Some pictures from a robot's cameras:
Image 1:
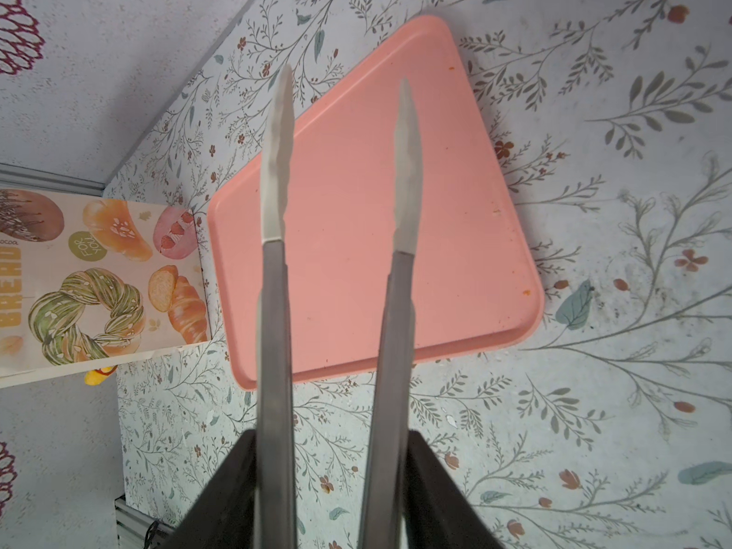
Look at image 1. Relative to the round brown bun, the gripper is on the right.
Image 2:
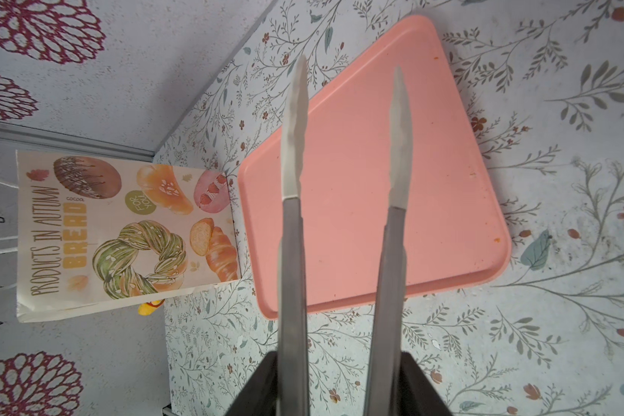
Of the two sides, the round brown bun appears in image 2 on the left.
